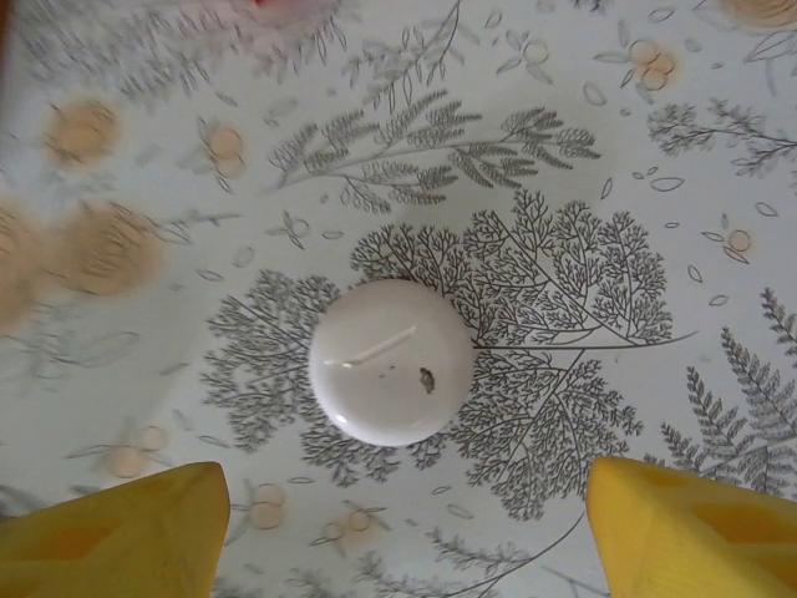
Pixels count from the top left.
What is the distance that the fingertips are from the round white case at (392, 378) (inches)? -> Distance is 1.8 inches.
